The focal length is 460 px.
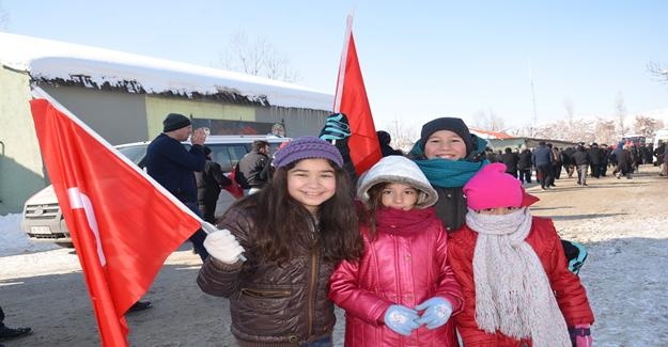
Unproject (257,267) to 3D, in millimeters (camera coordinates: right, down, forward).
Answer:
(-348, 425, 2088)

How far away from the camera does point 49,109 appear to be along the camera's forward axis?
2.16 meters

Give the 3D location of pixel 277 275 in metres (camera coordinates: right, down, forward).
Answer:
(-0.25, 0.46, 2.07)

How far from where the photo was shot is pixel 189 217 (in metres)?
2.28

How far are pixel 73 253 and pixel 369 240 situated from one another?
8162mm

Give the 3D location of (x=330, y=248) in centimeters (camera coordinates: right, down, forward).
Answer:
(-1, 34, 212)

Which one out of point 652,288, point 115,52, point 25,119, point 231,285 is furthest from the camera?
point 115,52

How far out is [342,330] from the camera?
414 centimetres

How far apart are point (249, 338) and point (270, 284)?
0.90 ft

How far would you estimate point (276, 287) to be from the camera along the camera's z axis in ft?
6.82

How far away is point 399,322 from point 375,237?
0.42m

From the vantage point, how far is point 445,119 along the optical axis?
274 centimetres

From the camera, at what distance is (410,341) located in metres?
2.14

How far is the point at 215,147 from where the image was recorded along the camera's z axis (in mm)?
9406

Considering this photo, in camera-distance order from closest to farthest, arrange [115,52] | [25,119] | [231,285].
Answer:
[231,285] → [25,119] → [115,52]

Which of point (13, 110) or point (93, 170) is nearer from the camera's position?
point (93, 170)

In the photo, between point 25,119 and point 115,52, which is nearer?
point 25,119

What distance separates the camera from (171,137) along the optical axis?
16.8 feet

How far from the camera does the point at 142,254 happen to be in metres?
2.24

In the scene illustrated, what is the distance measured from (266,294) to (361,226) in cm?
55

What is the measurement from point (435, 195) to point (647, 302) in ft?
10.7

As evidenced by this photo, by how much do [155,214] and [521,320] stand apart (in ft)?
6.11

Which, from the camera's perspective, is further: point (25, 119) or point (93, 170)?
point (25, 119)
